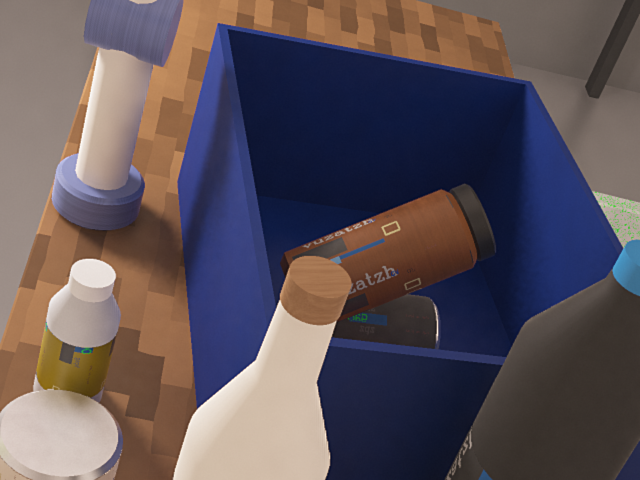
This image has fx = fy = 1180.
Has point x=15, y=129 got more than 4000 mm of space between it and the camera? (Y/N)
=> N
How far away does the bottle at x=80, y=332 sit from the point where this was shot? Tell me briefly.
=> The depth is 795 mm.
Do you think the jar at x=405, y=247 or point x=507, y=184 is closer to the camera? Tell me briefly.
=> The jar at x=405, y=247, it seems.
